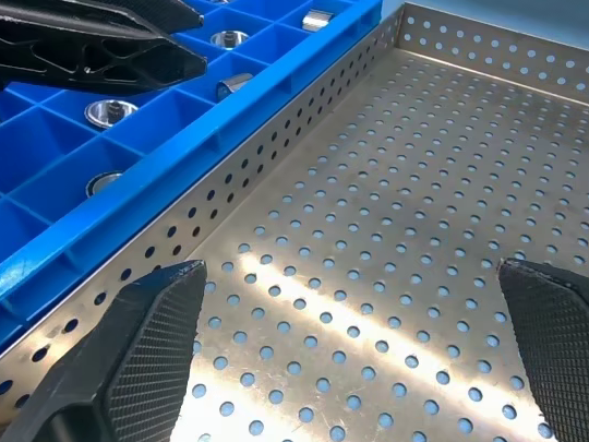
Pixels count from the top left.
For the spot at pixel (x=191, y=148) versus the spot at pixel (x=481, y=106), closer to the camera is the spot at pixel (x=191, y=148).
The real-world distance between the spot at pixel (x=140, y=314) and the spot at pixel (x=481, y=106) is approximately 35.2 centimetres.
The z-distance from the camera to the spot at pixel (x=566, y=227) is 26.6 centimetres.
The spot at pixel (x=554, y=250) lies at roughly 25.5 centimetres from the camera.
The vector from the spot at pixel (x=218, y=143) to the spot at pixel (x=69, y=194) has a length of 8.9 centimetres.
